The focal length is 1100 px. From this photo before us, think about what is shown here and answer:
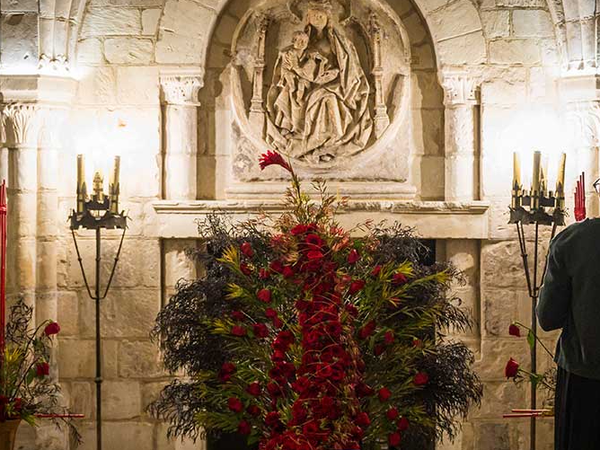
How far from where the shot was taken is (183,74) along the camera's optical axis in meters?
6.76

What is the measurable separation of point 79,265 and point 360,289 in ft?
9.35

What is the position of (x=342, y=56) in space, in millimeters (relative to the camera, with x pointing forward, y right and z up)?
(6959, 269, 1059)

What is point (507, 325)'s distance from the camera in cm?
663

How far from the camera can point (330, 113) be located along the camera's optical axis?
6.94 metres

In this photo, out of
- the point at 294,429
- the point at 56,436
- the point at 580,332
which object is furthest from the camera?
the point at 56,436

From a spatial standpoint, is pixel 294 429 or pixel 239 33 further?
pixel 239 33

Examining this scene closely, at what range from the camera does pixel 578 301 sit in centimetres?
331

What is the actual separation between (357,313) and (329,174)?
8.60ft

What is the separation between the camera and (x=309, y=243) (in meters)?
4.24

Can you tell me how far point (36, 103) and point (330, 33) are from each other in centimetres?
187

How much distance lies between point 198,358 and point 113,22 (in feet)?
8.74

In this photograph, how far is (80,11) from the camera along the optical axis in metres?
6.69

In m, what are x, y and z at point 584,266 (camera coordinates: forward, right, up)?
(3.31, 0.86, -0.13)

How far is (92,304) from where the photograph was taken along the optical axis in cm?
672

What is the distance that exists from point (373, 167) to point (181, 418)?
2.47 metres

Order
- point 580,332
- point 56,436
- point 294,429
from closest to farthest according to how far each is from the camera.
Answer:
1. point 580,332
2. point 294,429
3. point 56,436

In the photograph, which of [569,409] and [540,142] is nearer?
[569,409]

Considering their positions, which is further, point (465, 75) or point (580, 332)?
point (465, 75)

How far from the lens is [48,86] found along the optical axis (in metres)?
6.48

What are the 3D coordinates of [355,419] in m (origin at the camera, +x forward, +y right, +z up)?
(4.19, 0.21, -0.75)

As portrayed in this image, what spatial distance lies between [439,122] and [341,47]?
777 millimetres

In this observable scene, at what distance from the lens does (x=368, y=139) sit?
6943 mm
